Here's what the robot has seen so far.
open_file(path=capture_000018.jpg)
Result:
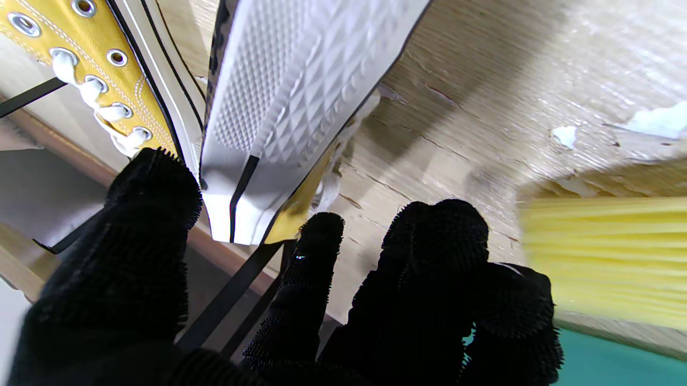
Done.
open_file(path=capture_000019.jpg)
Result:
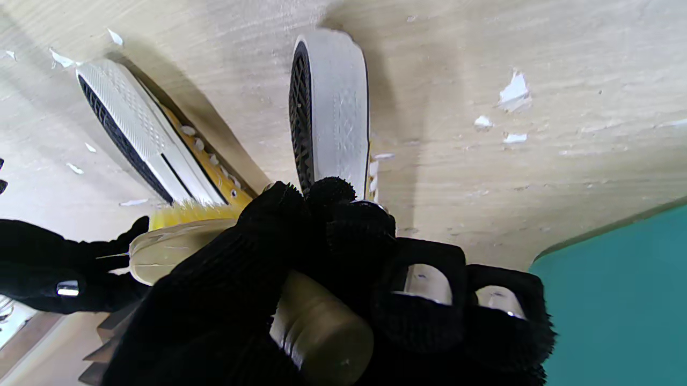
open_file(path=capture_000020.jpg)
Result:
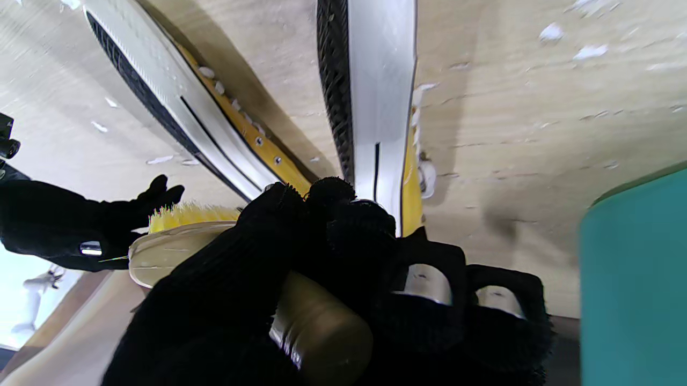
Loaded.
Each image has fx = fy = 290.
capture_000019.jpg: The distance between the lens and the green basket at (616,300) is 18.5 cm.
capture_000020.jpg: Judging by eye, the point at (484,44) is 16.8 cm from the camera.
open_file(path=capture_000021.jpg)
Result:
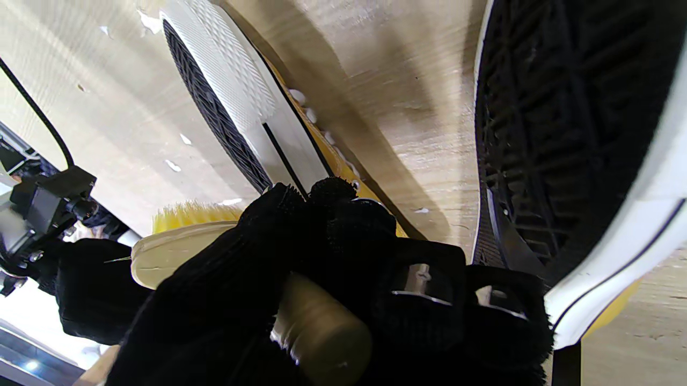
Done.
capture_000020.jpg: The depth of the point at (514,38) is 16.1 cm.
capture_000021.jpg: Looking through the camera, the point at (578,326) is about 13.9 cm away.
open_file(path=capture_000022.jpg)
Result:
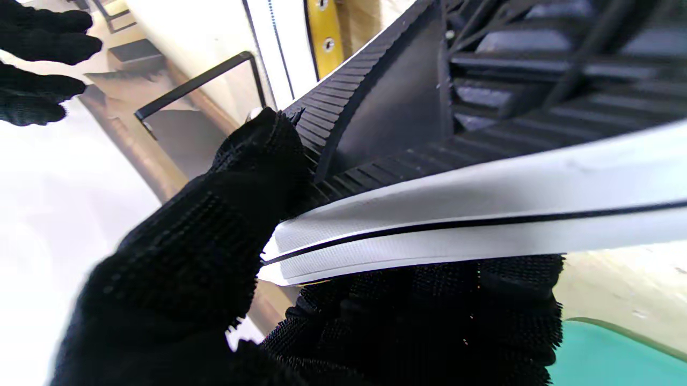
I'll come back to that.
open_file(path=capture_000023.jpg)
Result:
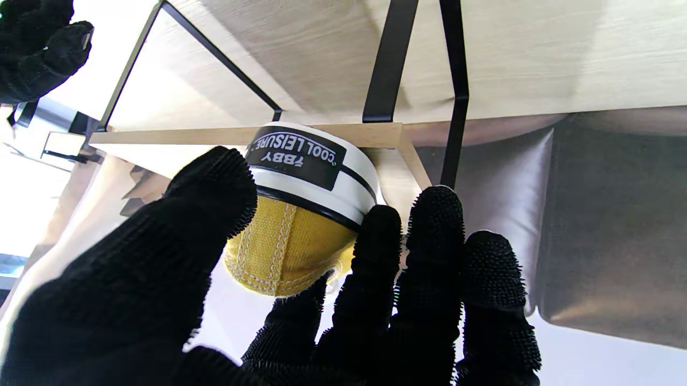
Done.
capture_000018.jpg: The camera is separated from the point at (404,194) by 17.0 cm.
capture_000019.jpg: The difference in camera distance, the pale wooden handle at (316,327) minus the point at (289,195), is -2.3 cm.
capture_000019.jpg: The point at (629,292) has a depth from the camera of 18.1 cm.
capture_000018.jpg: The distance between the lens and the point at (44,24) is 13.1 cm.
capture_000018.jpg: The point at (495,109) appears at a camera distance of 11.0 cm.
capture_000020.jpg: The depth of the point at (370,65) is 12.7 cm.
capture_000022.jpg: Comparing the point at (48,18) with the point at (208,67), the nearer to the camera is the point at (48,18).
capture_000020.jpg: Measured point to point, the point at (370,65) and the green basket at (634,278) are 20.6 cm apart.
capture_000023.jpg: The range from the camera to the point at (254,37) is 32.4 cm.
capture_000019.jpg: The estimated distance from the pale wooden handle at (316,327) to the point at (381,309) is 1.6 cm.
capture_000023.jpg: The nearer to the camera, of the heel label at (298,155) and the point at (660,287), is the heel label at (298,155).
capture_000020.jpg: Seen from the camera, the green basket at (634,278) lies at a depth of 17.8 cm.
